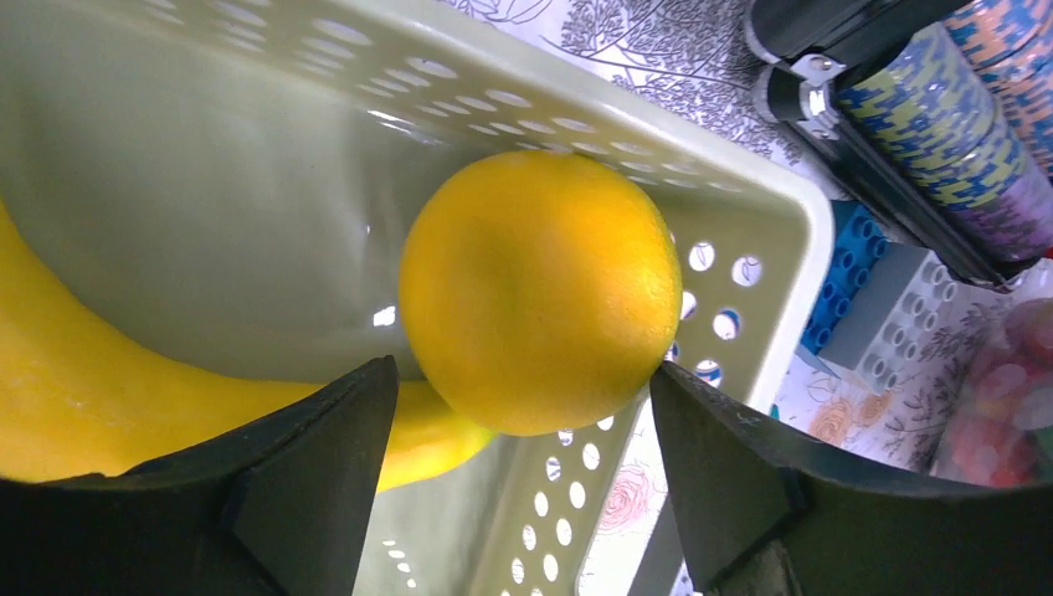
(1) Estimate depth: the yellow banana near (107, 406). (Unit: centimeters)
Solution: approx. 11.3cm
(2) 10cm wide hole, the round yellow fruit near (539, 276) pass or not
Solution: yes
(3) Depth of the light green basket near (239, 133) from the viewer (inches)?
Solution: approx. 5.4in
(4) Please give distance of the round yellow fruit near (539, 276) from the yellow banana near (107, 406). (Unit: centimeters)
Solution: approx. 9.7cm
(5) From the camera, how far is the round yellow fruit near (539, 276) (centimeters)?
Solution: approx. 12.1cm
